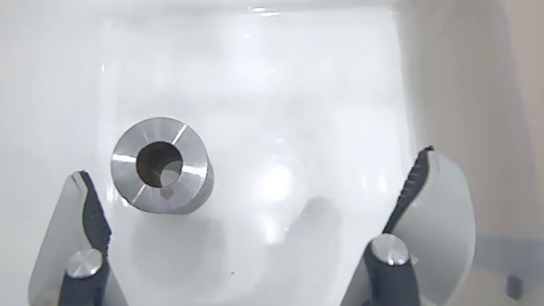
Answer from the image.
What width must the gripper clear to close on the short silver metal bushing?
A. 3.9 cm
B. 1.8 cm
-> A
depth from camera for the short silver metal bushing
A. 7.6 cm
B. 27.9 cm
C. 14.6 cm
D. 4.0 cm
-> C
